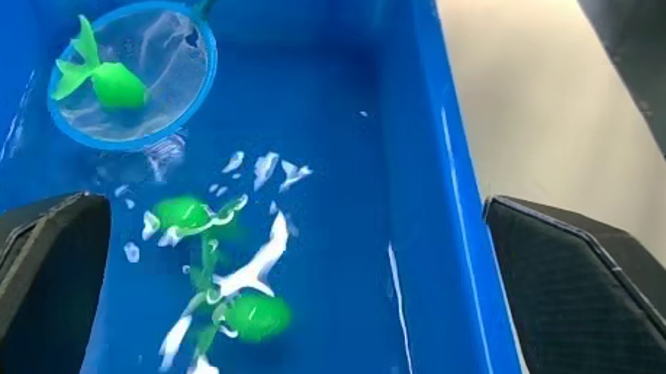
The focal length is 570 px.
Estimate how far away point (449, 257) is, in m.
0.17
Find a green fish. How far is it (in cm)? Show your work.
Pixel: (256, 315)
Endpoints: (230, 328), (284, 301)
Size in the image = sqrt((284 - 230)**2 + (328 - 301)**2) = 60 px
True size ~ 2.0 cm
Depth = focal length * true size / size in the image = 570 * 2.0 / 60 = 19.0 cm
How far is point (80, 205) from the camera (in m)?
0.09
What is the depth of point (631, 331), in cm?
6.4
